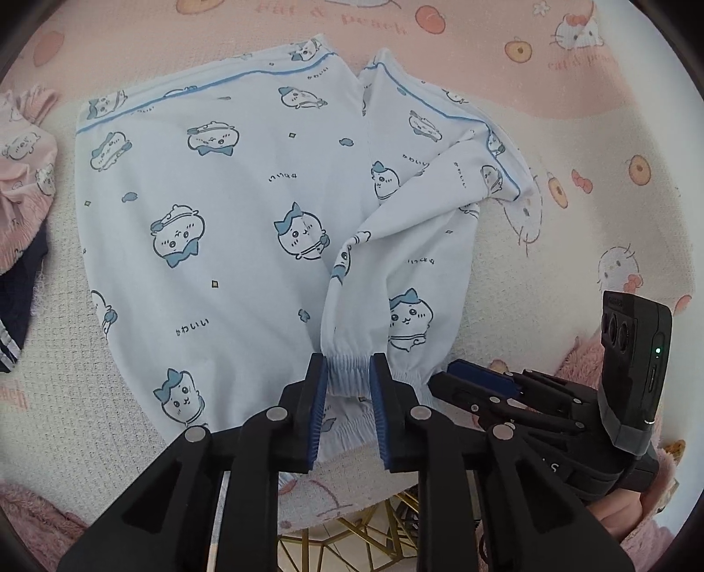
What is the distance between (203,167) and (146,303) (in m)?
0.095

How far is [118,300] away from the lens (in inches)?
4.78

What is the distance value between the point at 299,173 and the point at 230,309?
0.333 ft

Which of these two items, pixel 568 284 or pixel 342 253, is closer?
pixel 342 253

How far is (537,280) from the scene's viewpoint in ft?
0.846

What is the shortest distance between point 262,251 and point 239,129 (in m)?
0.098

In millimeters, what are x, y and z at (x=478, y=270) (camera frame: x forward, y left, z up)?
(229, -121, 21)

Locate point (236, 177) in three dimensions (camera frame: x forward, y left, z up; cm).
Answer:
(15.6, 7.3, 7.6)

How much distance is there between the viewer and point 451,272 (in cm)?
18.8

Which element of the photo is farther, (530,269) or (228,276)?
(530,269)

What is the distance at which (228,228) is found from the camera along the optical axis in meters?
0.152

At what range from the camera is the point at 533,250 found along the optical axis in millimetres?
261

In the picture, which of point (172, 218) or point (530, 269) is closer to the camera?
point (172, 218)

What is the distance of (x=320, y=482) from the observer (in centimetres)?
15.5

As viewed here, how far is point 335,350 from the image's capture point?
14.2cm

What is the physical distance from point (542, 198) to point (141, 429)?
48.3cm

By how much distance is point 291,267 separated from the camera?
0.161 m
